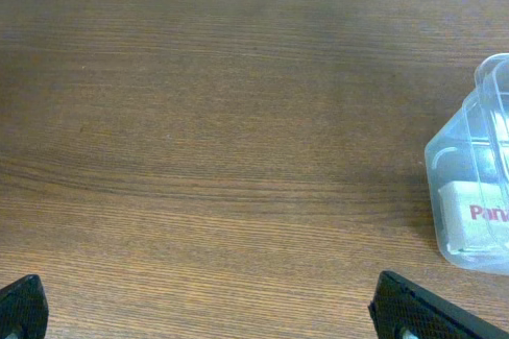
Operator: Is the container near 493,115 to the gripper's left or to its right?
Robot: right
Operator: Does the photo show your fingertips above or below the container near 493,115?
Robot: below
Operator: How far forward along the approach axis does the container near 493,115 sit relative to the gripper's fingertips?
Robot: 137 mm
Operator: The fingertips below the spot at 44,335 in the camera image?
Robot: no
